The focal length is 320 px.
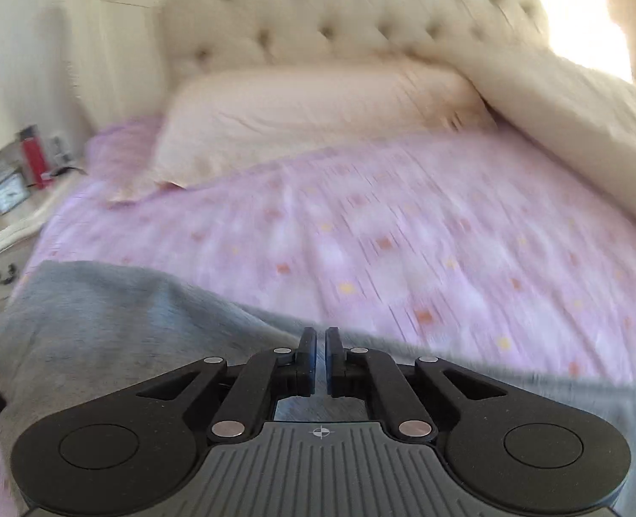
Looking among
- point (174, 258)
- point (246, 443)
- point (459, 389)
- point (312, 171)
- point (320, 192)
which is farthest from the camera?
point (312, 171)

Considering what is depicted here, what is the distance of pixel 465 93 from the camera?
0.47 m

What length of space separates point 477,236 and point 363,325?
0.453 ft

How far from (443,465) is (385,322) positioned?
14.8 cm

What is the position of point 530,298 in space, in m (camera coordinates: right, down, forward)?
(0.153, 0.028, 0.191)

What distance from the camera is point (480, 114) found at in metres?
0.49

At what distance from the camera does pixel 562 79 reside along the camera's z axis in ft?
1.29

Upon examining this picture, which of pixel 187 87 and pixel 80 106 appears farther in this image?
pixel 80 106

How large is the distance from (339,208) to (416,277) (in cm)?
11.7

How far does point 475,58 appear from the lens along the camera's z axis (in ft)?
1.51

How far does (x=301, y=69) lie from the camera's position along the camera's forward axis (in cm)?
50.2

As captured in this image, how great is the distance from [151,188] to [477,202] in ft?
1.37

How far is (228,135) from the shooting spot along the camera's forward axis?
0.43 m

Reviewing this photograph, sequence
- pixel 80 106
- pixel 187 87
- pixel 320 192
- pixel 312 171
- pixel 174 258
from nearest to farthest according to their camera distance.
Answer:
pixel 174 258 → pixel 320 192 → pixel 312 171 → pixel 187 87 → pixel 80 106

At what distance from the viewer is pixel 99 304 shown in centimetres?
19.6

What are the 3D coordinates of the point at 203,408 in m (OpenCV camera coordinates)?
(-0.028, 0.036, 0.068)

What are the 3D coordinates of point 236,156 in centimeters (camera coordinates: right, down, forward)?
(-12.0, -14.9, 43.8)

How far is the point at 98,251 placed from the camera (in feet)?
1.03

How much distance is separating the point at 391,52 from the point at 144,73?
25.58 inches

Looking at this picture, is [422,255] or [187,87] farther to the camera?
[187,87]

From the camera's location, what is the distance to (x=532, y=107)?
1.230ft

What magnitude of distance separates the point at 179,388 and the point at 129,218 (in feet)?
1.21

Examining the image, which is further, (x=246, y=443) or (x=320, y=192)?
(x=320, y=192)
